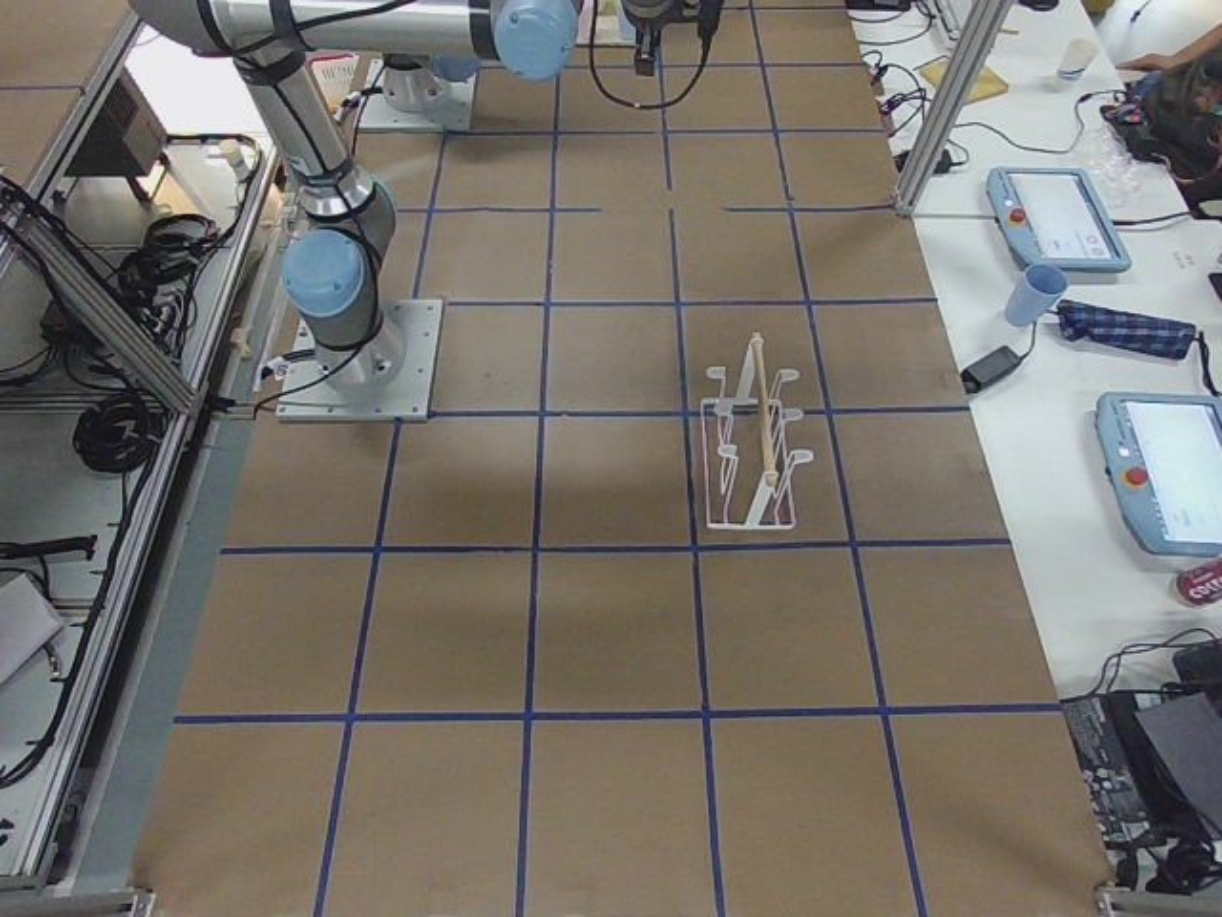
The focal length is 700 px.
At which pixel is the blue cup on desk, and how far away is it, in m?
(1039, 287), 1.303 m
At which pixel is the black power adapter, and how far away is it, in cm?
(1003, 358), 130.0 cm
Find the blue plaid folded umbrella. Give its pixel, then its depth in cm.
(1083, 323), 132.4 cm
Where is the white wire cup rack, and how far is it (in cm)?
(749, 469), 111.2 cm
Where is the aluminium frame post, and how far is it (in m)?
(980, 39), 1.099 m
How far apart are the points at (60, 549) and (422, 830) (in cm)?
146.5
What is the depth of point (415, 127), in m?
1.54
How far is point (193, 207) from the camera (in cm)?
234.1
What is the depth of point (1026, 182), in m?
1.53
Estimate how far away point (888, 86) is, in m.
1.73
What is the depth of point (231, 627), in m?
1.00
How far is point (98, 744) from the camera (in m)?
1.69
